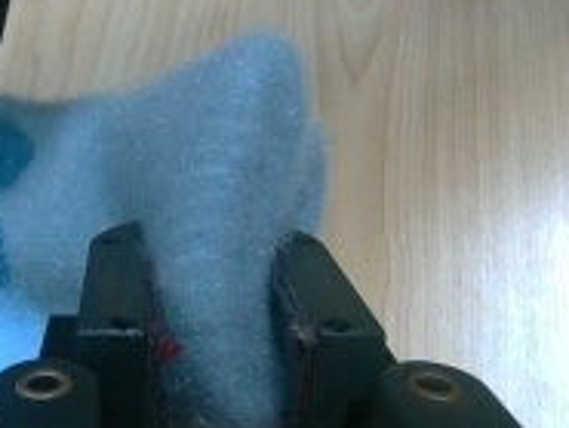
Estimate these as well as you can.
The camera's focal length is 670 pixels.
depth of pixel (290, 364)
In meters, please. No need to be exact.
0.08 meters

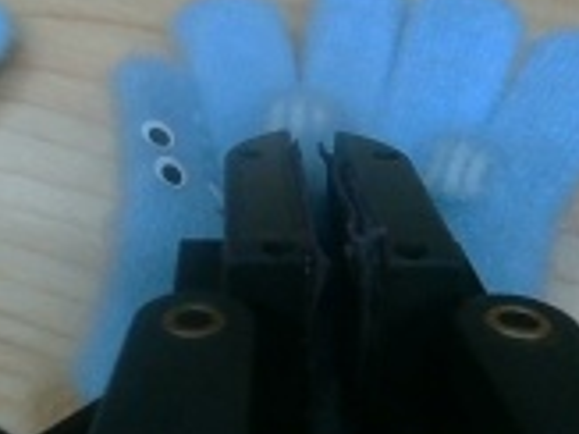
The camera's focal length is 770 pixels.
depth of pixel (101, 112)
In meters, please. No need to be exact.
0.15 meters

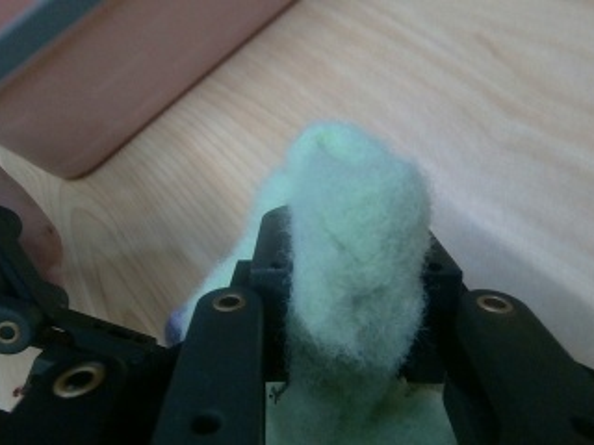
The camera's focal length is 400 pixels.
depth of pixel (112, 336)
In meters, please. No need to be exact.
0.09 meters

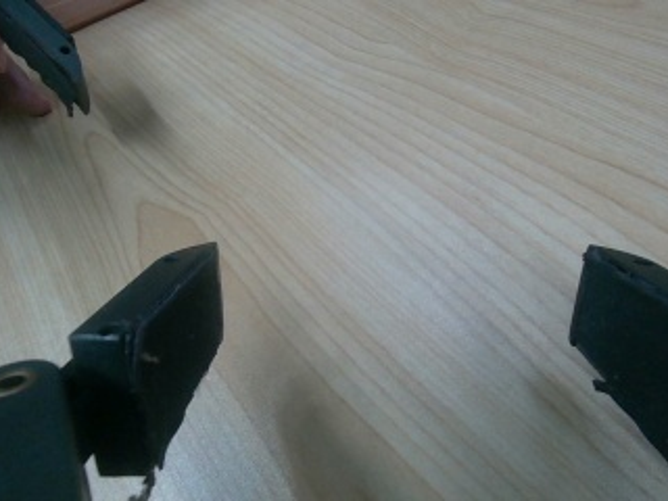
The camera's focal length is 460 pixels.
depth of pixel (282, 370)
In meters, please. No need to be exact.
0.12 meters

